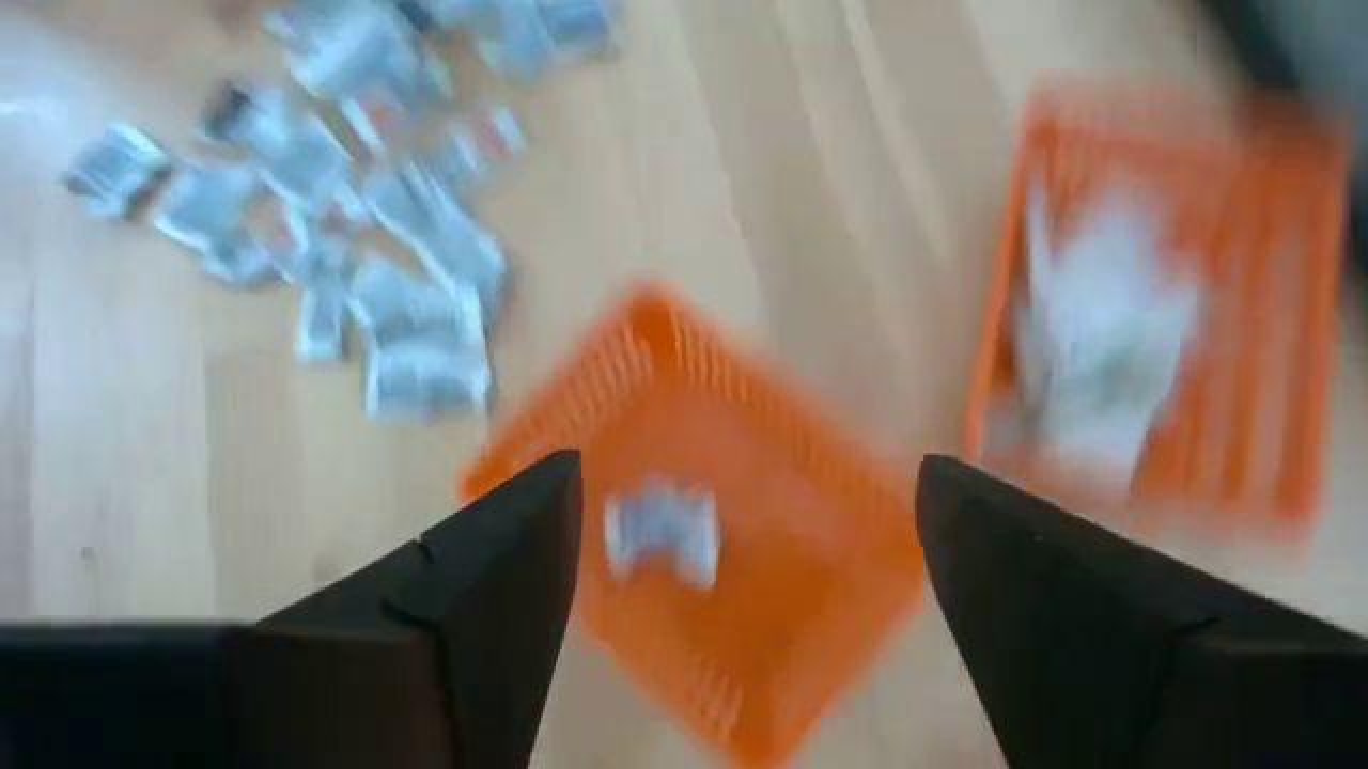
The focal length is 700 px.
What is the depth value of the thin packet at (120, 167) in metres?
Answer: 0.376
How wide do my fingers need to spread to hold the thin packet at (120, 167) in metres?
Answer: 0.049
